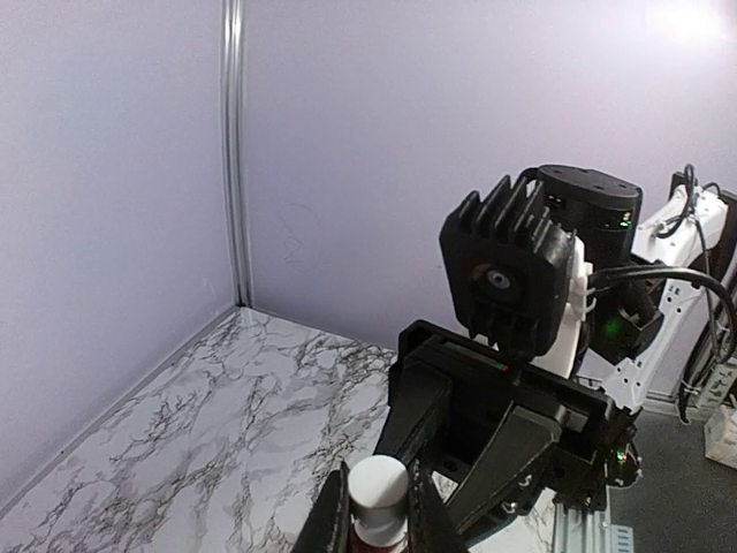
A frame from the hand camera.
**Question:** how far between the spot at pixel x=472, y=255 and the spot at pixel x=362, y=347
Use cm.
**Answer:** 66.1 cm

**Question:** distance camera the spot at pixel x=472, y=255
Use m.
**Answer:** 0.117 m

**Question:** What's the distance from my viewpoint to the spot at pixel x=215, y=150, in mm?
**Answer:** 711 mm

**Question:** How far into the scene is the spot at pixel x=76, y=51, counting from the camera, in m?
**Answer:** 0.365 m

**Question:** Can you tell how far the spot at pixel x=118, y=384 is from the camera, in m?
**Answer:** 0.581 m

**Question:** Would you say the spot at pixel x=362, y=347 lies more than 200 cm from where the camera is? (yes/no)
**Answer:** No

